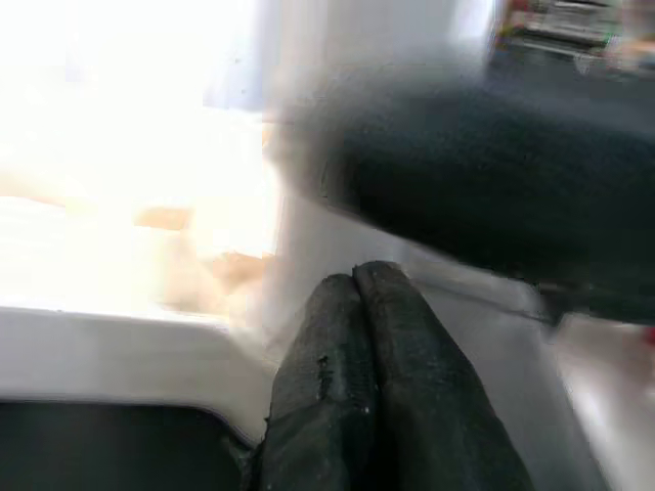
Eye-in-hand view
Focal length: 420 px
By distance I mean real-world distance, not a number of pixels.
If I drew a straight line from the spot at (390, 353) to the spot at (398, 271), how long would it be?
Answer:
1.0 in.
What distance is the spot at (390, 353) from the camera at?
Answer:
2.5 in.
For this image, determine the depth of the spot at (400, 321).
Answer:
2.7 in.
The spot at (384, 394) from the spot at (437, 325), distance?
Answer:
0.5 in.
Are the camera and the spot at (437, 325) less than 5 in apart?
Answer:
Yes.
